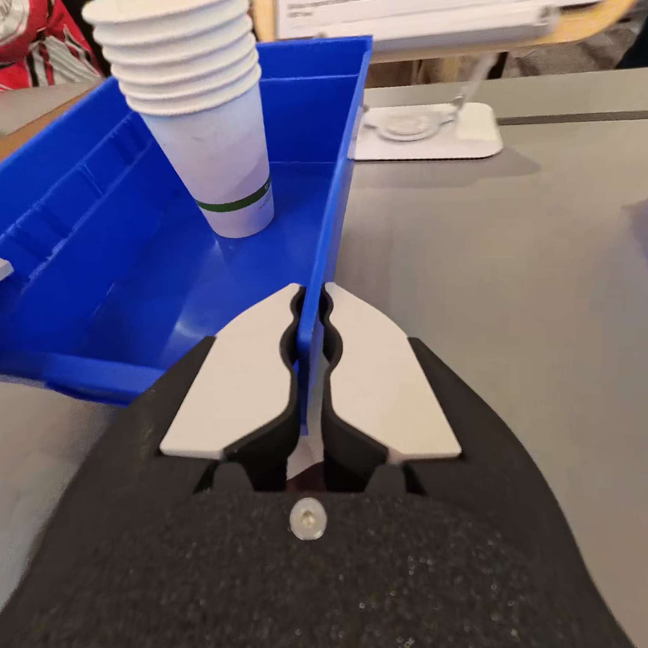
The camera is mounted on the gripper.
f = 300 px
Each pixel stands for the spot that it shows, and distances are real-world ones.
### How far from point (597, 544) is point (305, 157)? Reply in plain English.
The distance is about 35.4 cm.

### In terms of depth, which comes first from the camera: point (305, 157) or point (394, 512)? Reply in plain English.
The closer one is point (394, 512).

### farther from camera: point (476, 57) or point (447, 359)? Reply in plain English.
Point (476, 57) is more distant.

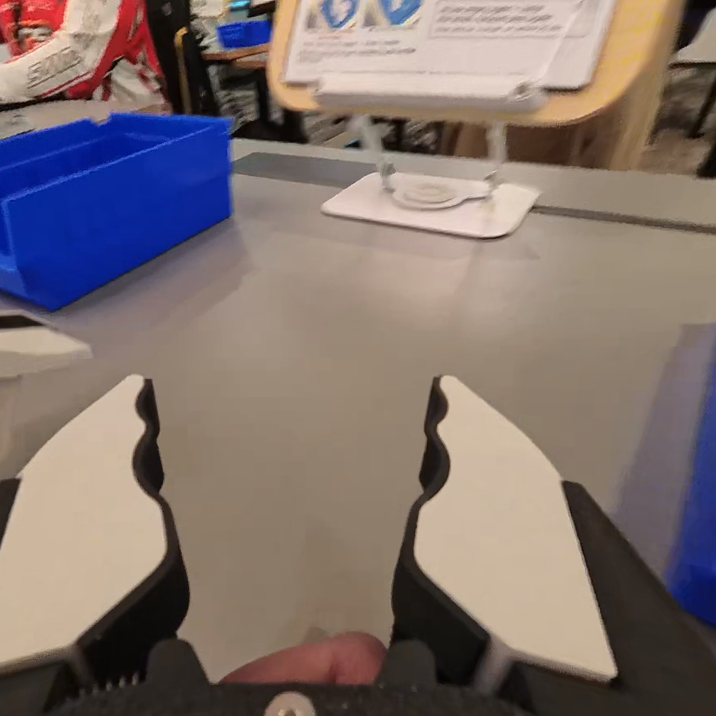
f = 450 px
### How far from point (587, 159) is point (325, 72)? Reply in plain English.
The distance is about 136.9 cm.

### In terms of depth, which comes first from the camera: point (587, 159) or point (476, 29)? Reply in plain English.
The closer one is point (476, 29).

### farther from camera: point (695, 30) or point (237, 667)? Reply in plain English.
Point (695, 30) is more distant.

